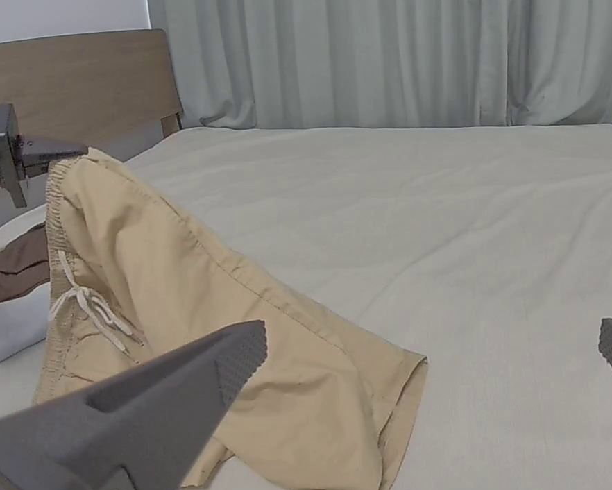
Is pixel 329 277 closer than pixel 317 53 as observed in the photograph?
Yes

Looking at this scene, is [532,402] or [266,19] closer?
[532,402]

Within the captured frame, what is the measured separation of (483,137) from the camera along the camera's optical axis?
111.2cm

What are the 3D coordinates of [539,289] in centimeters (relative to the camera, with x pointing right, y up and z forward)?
(33.3, -8.4, 46.6)

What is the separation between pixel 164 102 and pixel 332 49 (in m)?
0.804

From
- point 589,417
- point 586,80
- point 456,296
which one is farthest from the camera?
point 586,80

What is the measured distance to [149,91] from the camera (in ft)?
4.904

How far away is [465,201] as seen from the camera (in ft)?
2.449

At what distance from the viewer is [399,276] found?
57.5cm

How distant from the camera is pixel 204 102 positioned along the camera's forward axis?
159.2 centimetres

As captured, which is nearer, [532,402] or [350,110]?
[532,402]

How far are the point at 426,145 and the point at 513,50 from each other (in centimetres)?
52.9

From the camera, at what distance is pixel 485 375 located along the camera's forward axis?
1.272 ft

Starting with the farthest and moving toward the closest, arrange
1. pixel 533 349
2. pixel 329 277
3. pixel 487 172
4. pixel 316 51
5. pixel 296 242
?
pixel 316 51 → pixel 487 172 → pixel 296 242 → pixel 329 277 → pixel 533 349

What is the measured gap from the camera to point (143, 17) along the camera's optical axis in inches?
57.62

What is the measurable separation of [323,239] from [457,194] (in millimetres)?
335

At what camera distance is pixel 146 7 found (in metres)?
1.456

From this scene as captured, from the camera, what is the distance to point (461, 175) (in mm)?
867

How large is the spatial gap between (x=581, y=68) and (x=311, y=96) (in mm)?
1124

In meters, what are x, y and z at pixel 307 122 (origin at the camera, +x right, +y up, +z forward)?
(-0.011, 0.518, 1.524)

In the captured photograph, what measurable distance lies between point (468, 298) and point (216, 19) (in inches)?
59.12

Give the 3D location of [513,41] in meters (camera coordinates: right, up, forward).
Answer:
(0.739, 0.734, 1.022)

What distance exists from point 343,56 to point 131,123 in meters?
0.922
